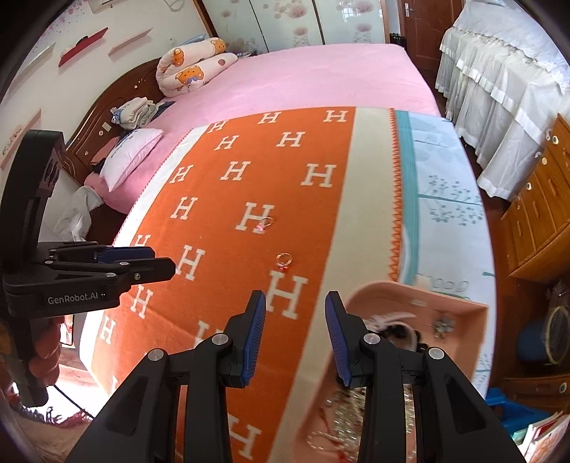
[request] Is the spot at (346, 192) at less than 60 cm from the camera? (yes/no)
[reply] yes
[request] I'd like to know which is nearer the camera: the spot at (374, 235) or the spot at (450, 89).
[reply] That's the spot at (374, 235).
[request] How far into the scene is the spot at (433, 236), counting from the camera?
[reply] Close to 22.3 cm.
